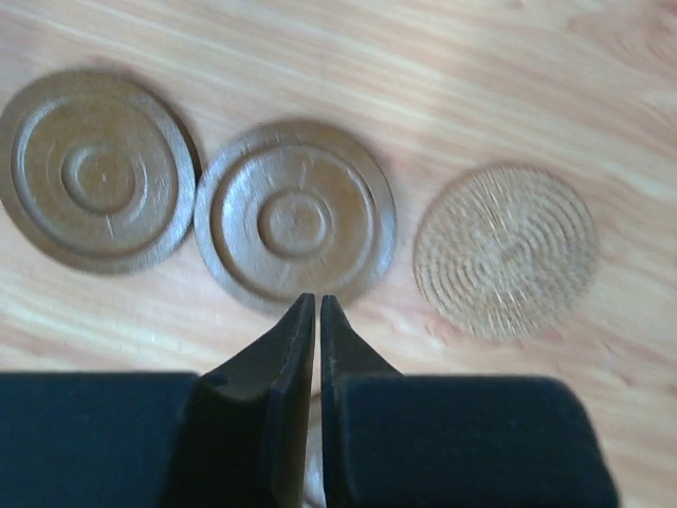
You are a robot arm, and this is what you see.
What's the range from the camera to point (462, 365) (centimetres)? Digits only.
25.1
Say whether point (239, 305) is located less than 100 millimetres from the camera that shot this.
nope
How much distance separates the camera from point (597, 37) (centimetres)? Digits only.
20.1
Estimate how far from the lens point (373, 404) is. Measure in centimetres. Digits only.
3.2
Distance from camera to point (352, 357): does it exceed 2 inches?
yep
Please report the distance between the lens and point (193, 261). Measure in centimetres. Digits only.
24.0
